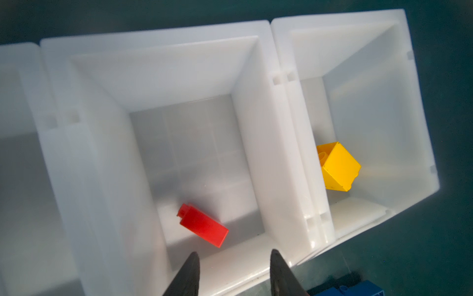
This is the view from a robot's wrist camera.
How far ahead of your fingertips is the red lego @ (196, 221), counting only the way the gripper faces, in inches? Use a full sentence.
The axial distance from the jaws to the red lego @ (196, 221) is 1.6 inches.
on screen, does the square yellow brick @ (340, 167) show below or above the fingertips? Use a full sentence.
In the image, the square yellow brick @ (340, 167) is above the fingertips.
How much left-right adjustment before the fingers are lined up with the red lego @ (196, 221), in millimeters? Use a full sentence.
Measured left/right from the fingertips, the red lego @ (196, 221) sits 30 millimeters left.
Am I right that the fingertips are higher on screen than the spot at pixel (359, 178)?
No.
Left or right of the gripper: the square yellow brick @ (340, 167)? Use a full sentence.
From the hand's current position, the square yellow brick @ (340, 167) is to the right.
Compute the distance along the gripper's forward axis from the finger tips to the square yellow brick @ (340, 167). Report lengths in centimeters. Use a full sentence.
The approach-axis offset between the TCP and the square yellow brick @ (340, 167) is 8.4 centimeters.
